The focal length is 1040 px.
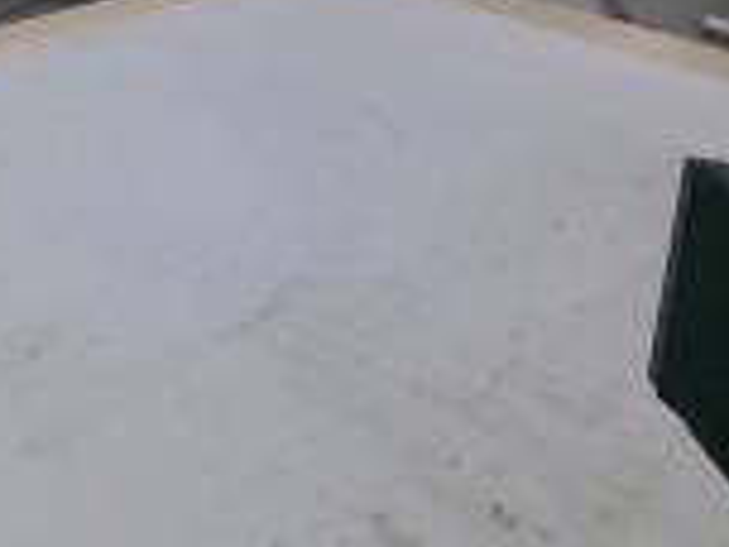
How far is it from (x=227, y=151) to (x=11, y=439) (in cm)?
19.3

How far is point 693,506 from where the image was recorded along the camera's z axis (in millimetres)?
291

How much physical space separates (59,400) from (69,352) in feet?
0.072

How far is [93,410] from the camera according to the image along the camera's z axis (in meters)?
0.282

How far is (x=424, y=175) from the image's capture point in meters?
0.439

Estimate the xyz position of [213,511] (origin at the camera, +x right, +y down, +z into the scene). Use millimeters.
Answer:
(-38, 59, 260)

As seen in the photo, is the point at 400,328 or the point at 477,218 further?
the point at 477,218

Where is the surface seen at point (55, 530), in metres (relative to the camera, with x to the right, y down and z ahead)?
(-0.074, 0.062, 0.244)

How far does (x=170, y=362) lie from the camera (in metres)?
0.307

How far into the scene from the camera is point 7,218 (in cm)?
36.2

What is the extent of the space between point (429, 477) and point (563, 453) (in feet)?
0.133

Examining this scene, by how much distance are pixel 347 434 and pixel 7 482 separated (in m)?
0.093

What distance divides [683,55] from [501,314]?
358 millimetres

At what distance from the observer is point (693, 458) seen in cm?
30.8

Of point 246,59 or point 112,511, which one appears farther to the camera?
point 246,59

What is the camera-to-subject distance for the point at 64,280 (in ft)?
1.095

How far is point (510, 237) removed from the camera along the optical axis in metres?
0.403

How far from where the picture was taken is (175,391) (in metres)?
0.296

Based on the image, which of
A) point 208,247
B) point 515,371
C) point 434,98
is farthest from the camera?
point 434,98

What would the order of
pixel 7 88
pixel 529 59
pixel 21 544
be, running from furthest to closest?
pixel 529 59, pixel 7 88, pixel 21 544

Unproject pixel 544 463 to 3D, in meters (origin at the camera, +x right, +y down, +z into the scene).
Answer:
(0.046, 0.050, 0.296)

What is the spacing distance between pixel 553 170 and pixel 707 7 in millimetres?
2796

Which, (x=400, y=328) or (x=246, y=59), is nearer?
(x=400, y=328)
